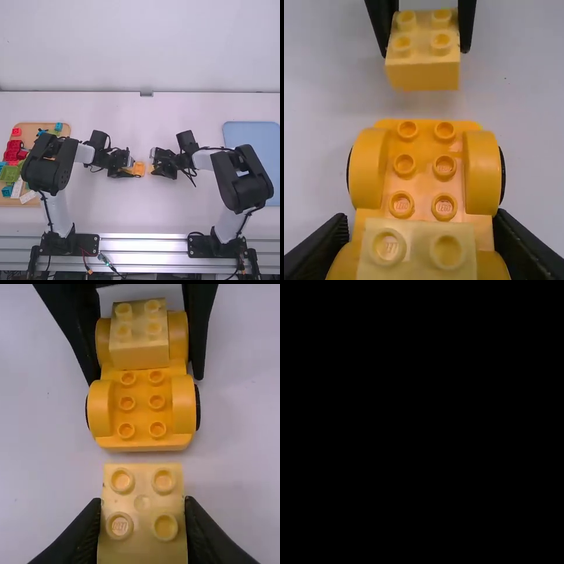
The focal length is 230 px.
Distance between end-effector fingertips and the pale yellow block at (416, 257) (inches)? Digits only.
1.1

